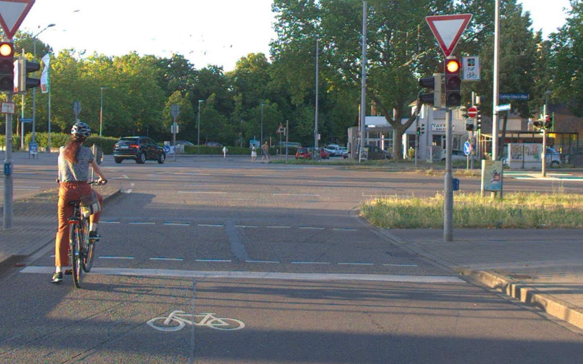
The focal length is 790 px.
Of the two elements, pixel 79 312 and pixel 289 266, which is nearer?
pixel 79 312

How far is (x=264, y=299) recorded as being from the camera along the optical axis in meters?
8.43

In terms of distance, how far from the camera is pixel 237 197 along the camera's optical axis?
23.6m

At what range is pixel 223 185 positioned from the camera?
2835cm

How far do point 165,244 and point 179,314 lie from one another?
17.5 feet

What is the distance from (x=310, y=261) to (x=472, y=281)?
242cm

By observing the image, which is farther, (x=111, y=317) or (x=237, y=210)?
(x=237, y=210)

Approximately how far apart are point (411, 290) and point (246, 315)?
2515 millimetres

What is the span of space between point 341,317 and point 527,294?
8.31 ft

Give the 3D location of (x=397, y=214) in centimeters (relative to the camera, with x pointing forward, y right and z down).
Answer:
(1774, 232, 68)

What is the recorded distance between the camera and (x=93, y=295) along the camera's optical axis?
327 inches

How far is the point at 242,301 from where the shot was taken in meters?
8.30

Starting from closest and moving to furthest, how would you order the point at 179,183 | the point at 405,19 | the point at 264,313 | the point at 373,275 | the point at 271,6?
the point at 264,313, the point at 373,275, the point at 179,183, the point at 405,19, the point at 271,6

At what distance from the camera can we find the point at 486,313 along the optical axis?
8107 mm

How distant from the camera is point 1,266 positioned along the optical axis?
9378mm

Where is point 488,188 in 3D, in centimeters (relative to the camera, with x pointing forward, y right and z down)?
(2432, 593, 17)

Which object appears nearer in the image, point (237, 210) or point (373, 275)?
point (373, 275)

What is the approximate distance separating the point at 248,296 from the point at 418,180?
2504cm

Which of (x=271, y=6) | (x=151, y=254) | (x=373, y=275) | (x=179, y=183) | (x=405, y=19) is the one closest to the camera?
(x=373, y=275)

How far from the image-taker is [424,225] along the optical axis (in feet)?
55.0

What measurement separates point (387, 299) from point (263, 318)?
170 cm

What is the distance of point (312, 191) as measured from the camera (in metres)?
26.7

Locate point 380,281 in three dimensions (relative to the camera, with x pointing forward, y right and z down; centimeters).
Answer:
(981, 108, 115)
